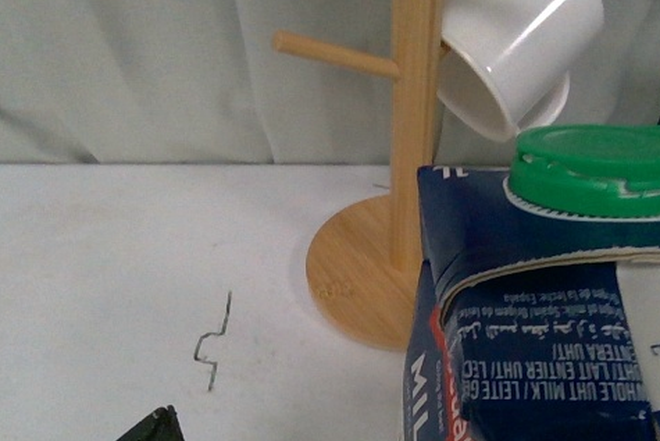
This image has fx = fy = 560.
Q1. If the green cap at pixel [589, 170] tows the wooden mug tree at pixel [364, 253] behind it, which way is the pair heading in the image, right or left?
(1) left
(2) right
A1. 2

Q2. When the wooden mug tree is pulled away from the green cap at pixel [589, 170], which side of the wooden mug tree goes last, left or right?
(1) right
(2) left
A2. 1

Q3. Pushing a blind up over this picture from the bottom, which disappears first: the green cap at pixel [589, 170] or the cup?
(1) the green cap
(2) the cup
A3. 1

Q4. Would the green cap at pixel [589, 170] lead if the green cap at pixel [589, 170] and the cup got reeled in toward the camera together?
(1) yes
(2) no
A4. 1

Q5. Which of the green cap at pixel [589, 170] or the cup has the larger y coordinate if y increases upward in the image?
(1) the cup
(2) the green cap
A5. 1

